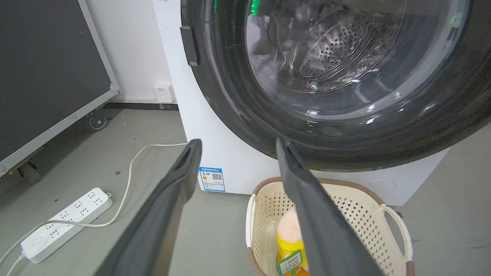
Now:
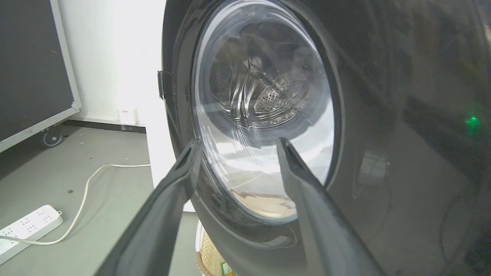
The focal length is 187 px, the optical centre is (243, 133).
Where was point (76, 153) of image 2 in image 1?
[120, 134]
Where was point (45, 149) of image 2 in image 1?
[92, 132]
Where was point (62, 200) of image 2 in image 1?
[110, 182]
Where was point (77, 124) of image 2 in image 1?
[119, 106]
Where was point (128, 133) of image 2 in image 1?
[166, 112]
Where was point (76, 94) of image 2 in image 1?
[112, 75]
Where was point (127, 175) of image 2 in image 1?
[168, 155]
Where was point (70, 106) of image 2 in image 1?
[108, 89]
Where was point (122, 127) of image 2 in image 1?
[161, 106]
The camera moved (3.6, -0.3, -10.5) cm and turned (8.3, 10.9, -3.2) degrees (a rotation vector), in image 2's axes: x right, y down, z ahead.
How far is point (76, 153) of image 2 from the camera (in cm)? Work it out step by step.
Match in image 1: (120, 134)
Lens distortion: too large to triangulate
Depth ≈ 91.1 cm
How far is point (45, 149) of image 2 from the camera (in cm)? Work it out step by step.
Match in image 1: (92, 132)
Lens distortion: too large to triangulate
Depth ≈ 91.4 cm
